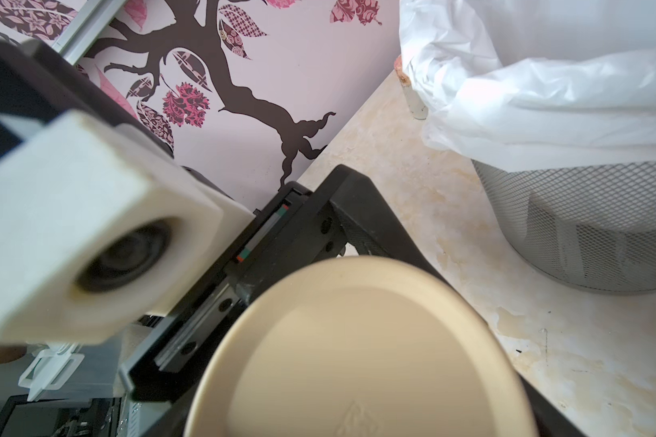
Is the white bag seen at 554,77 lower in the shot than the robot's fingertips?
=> no
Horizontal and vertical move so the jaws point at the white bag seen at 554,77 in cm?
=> right by 7.0; up by 8.7
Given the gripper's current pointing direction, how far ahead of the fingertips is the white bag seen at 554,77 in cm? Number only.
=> 4.9
